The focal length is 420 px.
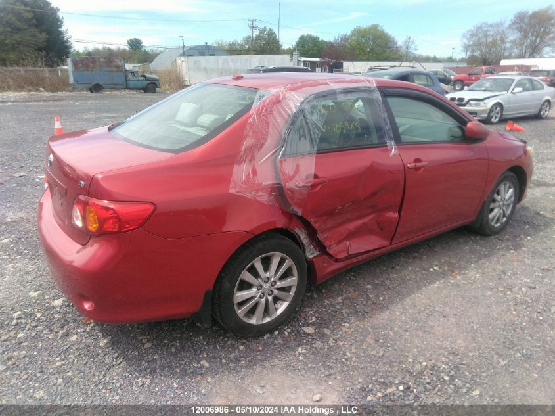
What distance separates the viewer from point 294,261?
2.79m

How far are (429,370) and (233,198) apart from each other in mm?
1565

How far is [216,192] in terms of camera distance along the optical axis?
235 centimetres

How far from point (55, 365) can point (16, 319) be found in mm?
633

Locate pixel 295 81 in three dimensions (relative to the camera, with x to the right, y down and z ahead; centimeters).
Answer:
(13, -92, 304)

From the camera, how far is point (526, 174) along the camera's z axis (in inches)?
176

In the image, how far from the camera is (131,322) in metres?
2.31

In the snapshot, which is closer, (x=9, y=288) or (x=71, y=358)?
(x=71, y=358)

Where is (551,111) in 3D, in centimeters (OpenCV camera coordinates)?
(1140, -402, 1748)

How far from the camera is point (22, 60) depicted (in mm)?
37719

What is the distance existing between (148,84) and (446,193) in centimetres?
2983

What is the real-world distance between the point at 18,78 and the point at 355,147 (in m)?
31.3

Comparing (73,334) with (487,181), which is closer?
(73,334)

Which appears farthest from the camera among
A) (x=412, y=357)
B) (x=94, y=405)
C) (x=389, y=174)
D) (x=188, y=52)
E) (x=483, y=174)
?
(x=188, y=52)

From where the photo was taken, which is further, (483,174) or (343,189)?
(483,174)

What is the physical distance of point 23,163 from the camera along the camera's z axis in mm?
6906

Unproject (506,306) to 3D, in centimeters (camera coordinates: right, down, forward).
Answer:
(173, 75, 318)

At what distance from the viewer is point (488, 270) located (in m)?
3.72

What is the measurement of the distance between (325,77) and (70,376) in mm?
2635

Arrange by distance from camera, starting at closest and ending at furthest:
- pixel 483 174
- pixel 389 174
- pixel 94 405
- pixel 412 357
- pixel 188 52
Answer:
1. pixel 94 405
2. pixel 412 357
3. pixel 389 174
4. pixel 483 174
5. pixel 188 52

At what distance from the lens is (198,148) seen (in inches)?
96.2

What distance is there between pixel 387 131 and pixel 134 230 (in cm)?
204

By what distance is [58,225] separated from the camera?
253cm
